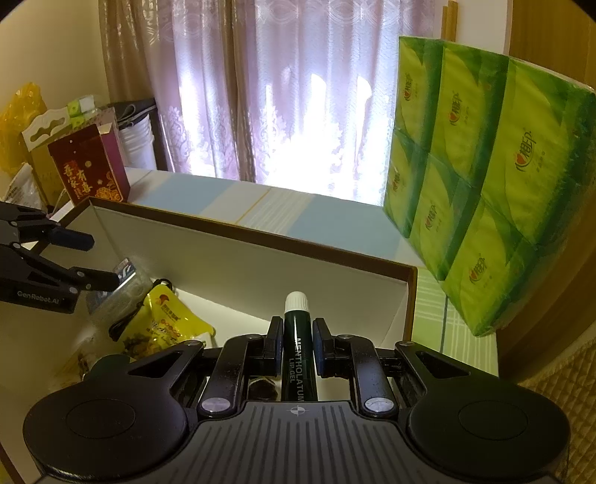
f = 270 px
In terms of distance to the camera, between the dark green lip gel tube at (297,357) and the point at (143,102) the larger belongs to the point at (143,102).
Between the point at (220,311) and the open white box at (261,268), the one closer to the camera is the open white box at (261,268).
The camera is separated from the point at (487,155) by 18.7 centimetres.
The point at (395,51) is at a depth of 80.7 centimetres.
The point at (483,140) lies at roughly 18.6 centimetres from the camera.
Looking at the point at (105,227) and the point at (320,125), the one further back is the point at (320,125).
